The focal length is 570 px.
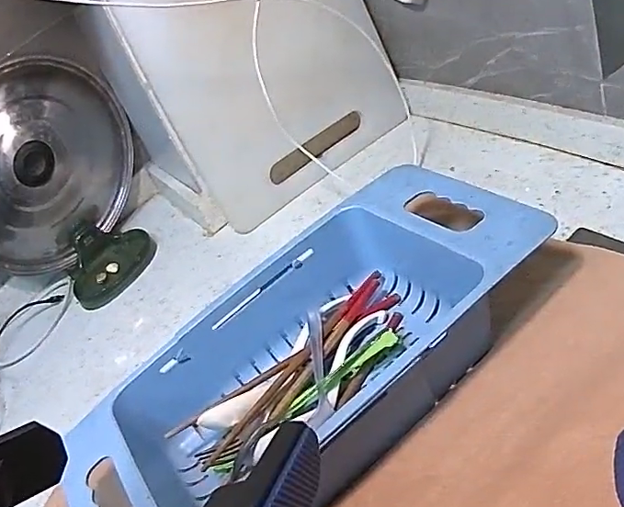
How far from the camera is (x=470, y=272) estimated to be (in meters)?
0.375

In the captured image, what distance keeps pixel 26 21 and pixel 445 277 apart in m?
0.697

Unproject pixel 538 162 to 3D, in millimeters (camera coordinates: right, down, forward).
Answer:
(233, -99, 556)

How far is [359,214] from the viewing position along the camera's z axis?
0.475 meters

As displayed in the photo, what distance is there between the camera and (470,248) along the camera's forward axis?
37.4 centimetres

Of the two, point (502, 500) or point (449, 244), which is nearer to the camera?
point (502, 500)

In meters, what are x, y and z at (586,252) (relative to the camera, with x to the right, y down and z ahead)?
(0.212, -0.002, 0.404)

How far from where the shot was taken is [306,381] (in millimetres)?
428

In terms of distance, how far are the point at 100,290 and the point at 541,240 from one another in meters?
0.560

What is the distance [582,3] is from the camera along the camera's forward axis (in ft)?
1.423

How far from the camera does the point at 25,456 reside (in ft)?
0.492

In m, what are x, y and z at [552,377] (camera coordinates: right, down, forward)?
(0.151, 0.080, 0.331)

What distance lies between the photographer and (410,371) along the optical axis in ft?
1.088

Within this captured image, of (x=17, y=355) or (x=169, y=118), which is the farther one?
(x=17, y=355)

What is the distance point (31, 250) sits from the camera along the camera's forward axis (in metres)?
0.768

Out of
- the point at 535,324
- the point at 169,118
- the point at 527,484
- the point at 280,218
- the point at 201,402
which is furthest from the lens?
the point at 280,218

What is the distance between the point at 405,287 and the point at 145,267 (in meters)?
0.391

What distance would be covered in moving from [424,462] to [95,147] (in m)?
0.659

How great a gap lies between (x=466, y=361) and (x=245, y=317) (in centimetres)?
18.7

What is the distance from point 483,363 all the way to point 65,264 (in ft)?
2.115

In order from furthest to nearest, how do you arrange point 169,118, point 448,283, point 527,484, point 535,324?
point 169,118
point 448,283
point 535,324
point 527,484

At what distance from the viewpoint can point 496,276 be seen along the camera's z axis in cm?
34.4

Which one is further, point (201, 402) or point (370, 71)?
point (370, 71)
